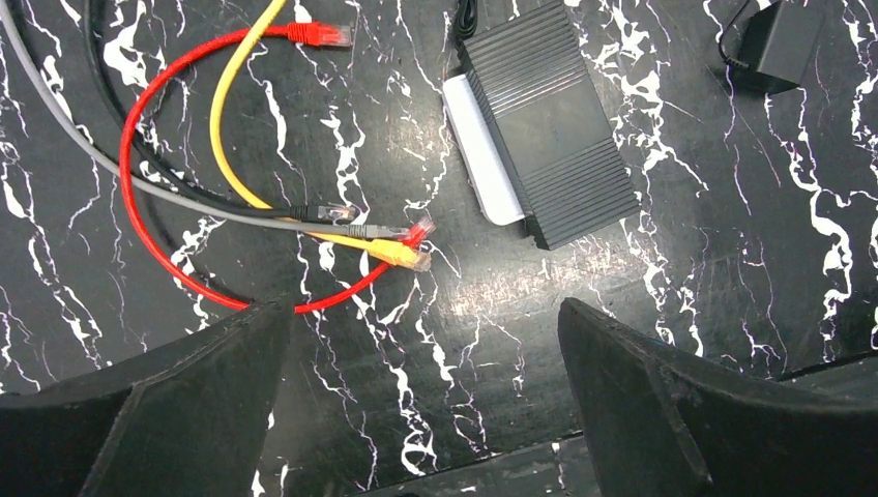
The TCP must translate sideways to align with the black switch box at <779, 41>, by 234 mm right.
Counting only the direction the gripper points, the black switch box at <779, 41> is ahead of the jaw tips by 214 mm.
